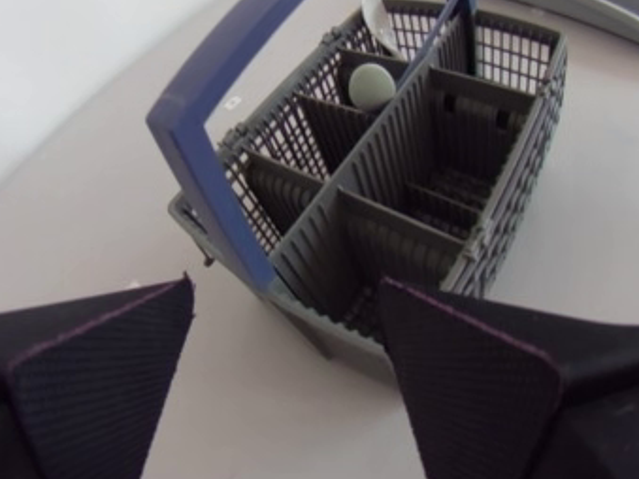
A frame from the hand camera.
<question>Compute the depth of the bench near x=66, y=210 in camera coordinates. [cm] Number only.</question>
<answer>44.2</answer>
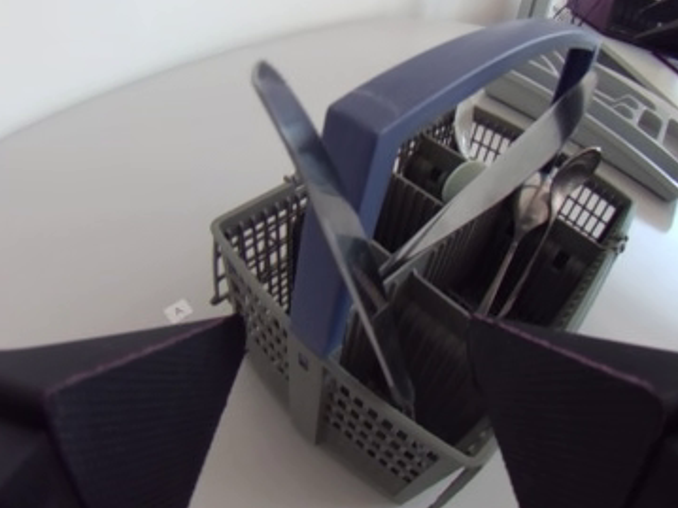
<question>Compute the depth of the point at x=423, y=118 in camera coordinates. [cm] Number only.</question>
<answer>10.2</answer>
